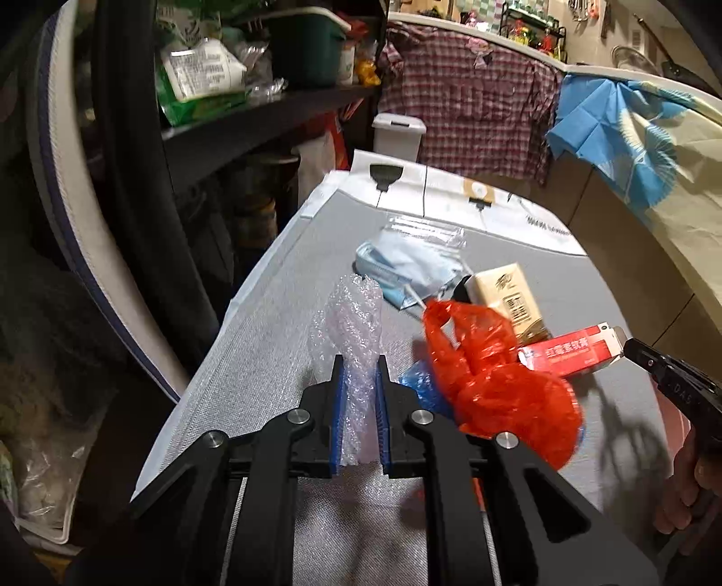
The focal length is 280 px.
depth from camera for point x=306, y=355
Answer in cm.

~19.6 centimeters.

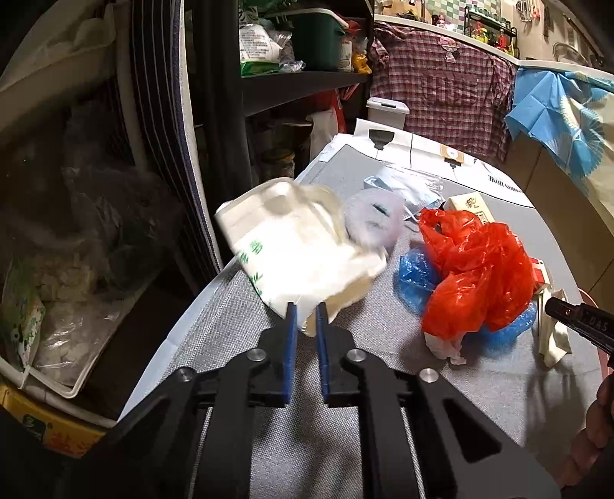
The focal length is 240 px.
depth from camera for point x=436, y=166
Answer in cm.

~40.1 centimeters.

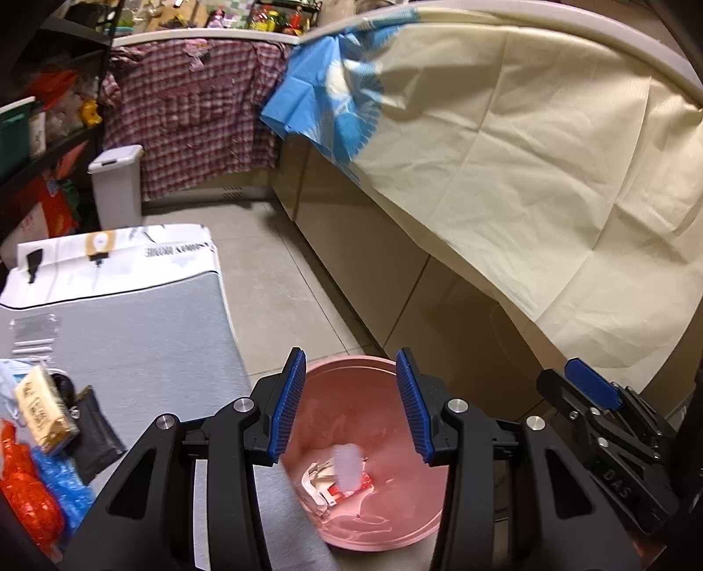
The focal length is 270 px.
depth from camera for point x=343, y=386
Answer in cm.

~36.6 centimeters.

